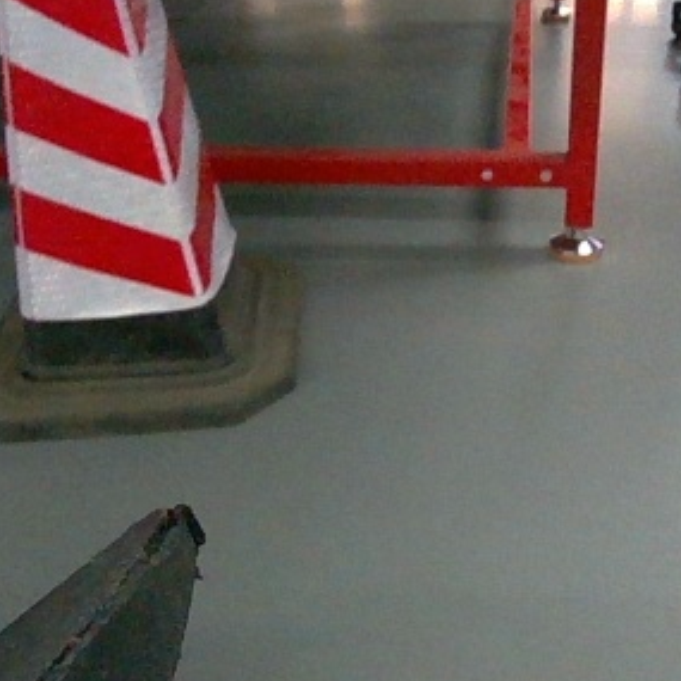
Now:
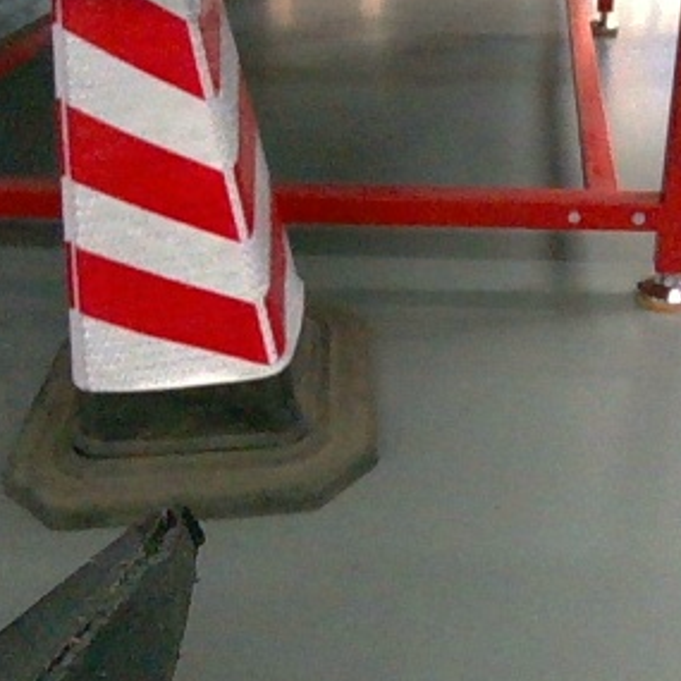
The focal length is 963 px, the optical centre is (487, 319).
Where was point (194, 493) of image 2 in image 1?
[128, 411]
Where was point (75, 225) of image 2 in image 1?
[17, 169]
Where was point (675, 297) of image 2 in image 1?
[584, 249]
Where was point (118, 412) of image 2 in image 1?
[60, 339]
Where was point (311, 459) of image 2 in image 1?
[234, 383]
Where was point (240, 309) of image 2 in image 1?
[167, 246]
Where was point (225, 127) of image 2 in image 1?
[150, 82]
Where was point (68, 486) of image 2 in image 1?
[15, 404]
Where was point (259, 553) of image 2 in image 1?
[182, 460]
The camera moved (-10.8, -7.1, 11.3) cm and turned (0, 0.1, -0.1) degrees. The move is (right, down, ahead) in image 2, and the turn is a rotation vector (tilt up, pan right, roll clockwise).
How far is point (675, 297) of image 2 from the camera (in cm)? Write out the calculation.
In image 1: (584, 249)
Lens distortion: small
With the camera's turn undone = (584, 249) rotated by (0, -0.1, 0.1) degrees = (582, 249)
Disparity in x = 582 - 675 = -93 px
Pixels from centre = 582 - 487 = 95 px
Depth = (focal length * move right - pixels from centre * move ahead) / disparity = (963 * (-10.8) - 95 * 11.3) / (-93) = (-10400.4 - 1073.5) / (-93) = -11473.9 / (-93) = 123.4 cm
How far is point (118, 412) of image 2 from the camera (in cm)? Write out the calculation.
In image 1: (60, 339)
Lens distortion: small
With the camera's turn undone = (60, 339) rotated by (0, -0.1, 0.1) degrees = (58, 338)
Disparity in y = 338 - 412 = -74 px
Pixels from centre = 338 - 319 = 19 px
Depth = (focal length * move down - pixels from centre * move ahead) / disparity = (963 * (-7.1) - 19 * 11.3) / (-74) = (-6837.3 - 214.7) / (-74) = -7052 / (-74) = 95.3 cm
